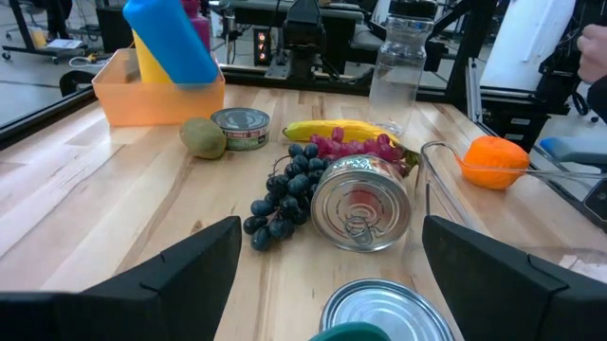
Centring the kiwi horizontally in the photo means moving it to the right.
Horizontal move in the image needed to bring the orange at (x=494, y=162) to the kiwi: left.
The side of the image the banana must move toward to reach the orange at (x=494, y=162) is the right.
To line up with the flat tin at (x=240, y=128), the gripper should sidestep left.
